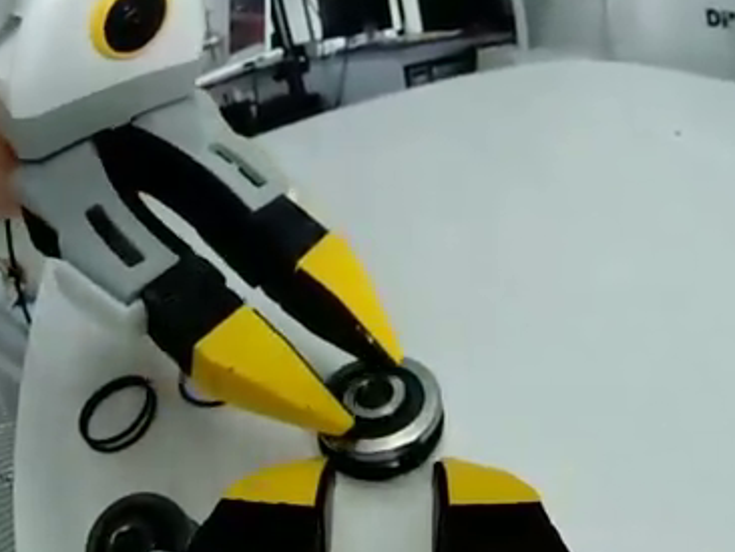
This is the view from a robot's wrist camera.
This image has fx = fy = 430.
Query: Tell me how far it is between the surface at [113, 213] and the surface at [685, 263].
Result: 260 mm
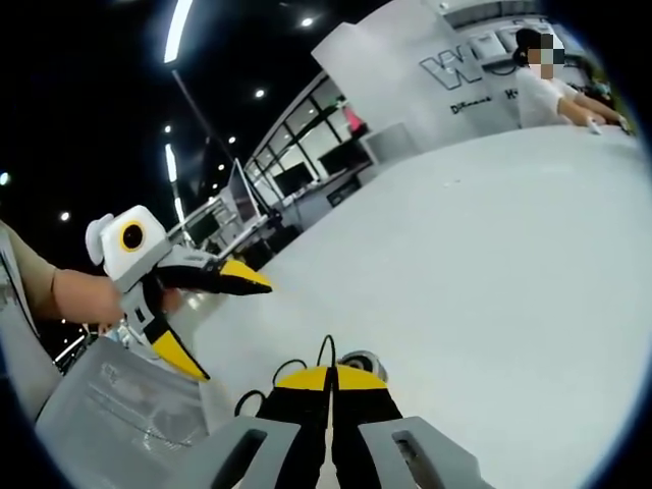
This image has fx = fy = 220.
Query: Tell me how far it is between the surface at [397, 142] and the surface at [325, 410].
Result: 1818 mm
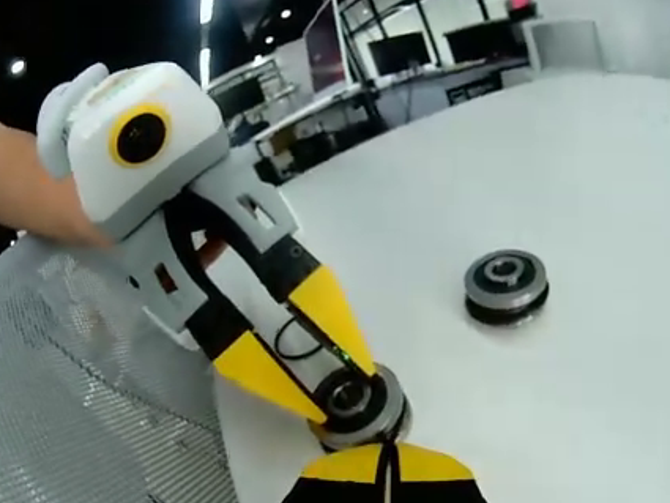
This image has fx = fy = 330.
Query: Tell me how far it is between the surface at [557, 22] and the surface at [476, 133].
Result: 1441 mm
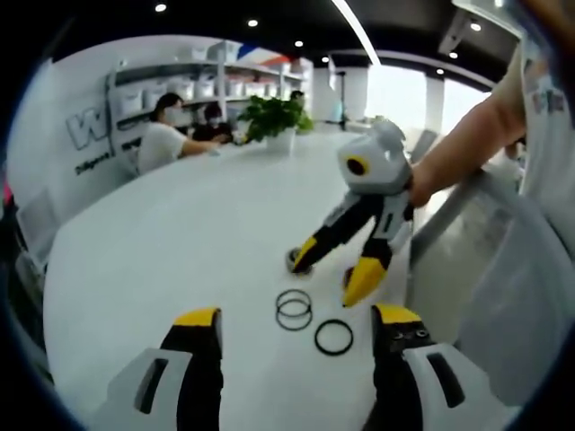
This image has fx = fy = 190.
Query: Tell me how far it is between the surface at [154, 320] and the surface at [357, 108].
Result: 5413 mm
